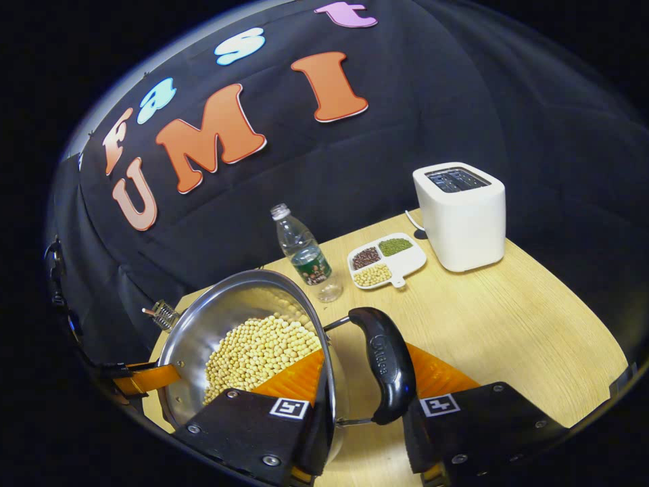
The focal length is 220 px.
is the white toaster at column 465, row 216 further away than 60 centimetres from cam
No.
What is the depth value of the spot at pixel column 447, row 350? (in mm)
Depth: 214 millimetres.
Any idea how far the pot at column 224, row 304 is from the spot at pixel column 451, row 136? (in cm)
It's about 73.0 centimetres.
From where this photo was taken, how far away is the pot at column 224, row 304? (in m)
Close to 0.239 metres.
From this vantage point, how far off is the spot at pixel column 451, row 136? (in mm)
The depth is 500 millimetres.
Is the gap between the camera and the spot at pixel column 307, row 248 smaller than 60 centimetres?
Yes.
